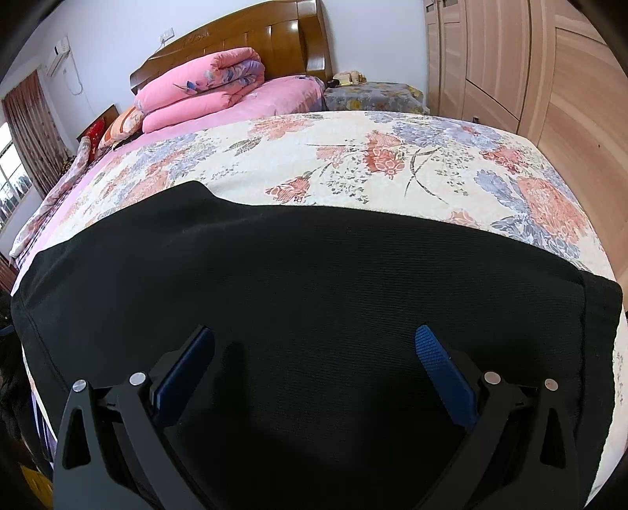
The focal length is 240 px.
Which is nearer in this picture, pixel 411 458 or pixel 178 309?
pixel 411 458

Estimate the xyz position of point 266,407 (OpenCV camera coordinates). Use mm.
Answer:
(-23, 70, 98)

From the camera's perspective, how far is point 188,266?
0.149 metres

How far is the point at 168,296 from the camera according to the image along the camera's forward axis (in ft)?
0.460

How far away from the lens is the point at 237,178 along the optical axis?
252mm

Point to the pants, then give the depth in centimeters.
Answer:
(314, 282), 13.1 centimeters

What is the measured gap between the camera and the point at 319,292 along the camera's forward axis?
127 mm

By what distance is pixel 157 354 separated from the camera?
119 millimetres

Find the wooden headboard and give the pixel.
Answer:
(251, 43)

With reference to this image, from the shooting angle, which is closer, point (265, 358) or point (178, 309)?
point (265, 358)

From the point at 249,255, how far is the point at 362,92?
50.07 inches

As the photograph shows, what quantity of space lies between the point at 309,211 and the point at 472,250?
10.8cm

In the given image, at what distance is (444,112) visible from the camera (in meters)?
0.836

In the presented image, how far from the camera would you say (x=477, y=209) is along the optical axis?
0.174 metres

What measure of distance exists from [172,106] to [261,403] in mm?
1362

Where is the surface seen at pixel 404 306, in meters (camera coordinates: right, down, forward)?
(0.045, 0.023, 0.115)

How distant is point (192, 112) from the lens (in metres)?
0.889

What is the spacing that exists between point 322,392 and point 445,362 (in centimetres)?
5.6

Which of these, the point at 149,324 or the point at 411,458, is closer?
the point at 411,458
